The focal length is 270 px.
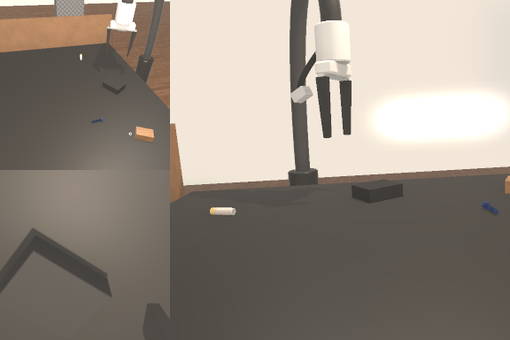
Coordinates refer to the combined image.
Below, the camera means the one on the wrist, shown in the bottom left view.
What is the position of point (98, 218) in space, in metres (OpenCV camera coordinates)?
(0.012, -0.033, 0.240)

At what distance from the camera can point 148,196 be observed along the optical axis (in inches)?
9.17

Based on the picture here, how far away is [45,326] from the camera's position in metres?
0.266

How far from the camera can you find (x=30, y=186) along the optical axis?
8.62 inches

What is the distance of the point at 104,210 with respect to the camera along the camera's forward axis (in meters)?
0.236

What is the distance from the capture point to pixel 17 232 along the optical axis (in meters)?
0.241

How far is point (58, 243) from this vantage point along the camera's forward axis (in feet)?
0.823

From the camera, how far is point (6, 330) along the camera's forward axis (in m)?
0.307

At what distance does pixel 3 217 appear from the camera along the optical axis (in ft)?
0.761

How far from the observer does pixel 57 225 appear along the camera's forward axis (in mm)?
241
